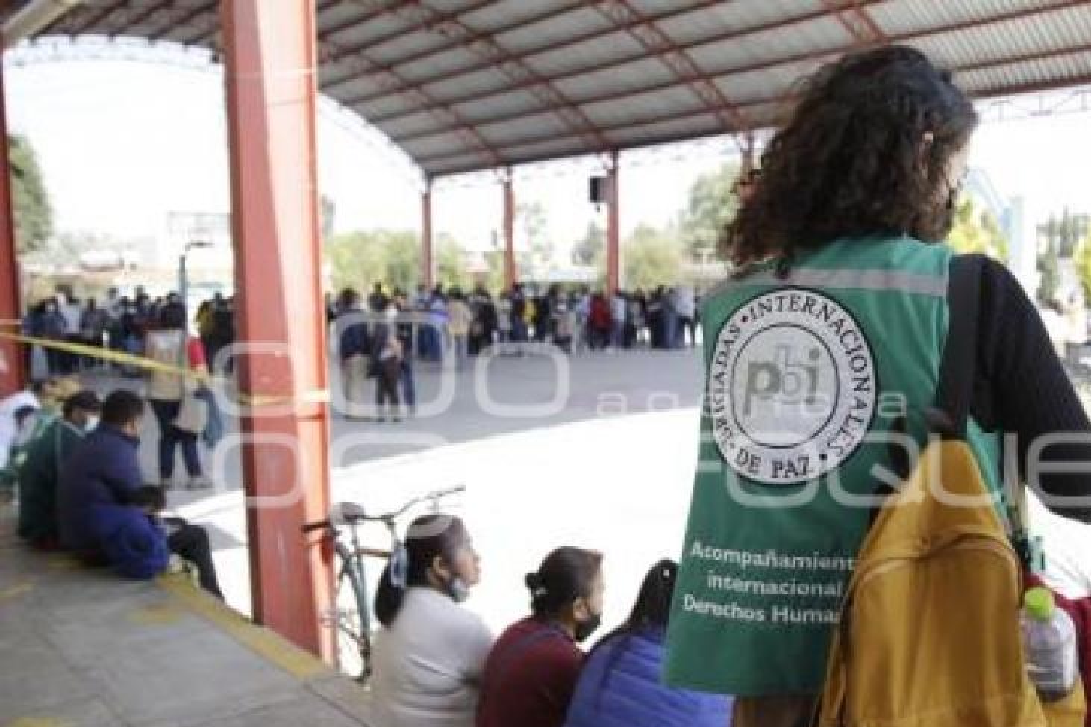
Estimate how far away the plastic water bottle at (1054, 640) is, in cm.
132.4
